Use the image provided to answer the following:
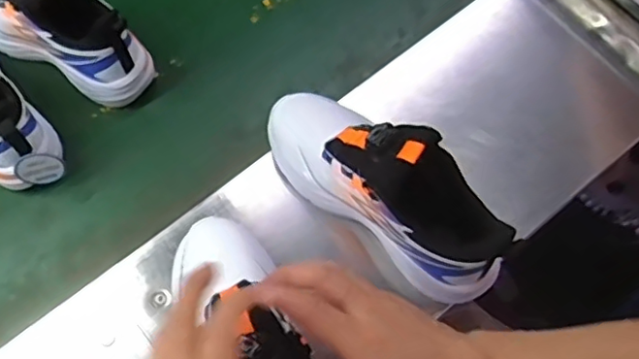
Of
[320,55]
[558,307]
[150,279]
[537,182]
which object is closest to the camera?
[150,279]

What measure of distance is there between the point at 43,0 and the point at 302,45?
10.86 inches

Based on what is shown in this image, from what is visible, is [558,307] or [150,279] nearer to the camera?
[150,279]

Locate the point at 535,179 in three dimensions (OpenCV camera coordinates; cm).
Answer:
(22.1, 0.1, 63.0)

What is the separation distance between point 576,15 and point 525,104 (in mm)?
165

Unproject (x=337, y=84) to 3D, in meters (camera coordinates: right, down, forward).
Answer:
(0.019, -0.105, 0.686)

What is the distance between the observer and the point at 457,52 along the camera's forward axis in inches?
26.30

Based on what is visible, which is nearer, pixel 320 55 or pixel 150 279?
pixel 150 279

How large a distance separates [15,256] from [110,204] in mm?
109

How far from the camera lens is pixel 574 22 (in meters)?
0.74

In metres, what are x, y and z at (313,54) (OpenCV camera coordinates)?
(-0.008, -0.141, 0.694)

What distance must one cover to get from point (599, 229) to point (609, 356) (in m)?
0.80

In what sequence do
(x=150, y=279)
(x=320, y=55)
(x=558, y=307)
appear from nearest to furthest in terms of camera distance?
(x=150, y=279) → (x=320, y=55) → (x=558, y=307)

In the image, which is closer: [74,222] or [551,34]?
[74,222]

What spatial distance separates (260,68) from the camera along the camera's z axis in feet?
2.29

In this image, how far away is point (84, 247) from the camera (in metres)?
0.60

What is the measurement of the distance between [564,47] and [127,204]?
1.762 ft

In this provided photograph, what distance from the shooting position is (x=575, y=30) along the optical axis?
0.74m

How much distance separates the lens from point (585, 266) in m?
1.15

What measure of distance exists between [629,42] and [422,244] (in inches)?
15.72

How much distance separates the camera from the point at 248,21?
0.72 metres

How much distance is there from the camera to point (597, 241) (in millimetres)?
1139

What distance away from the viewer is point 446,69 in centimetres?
65.1
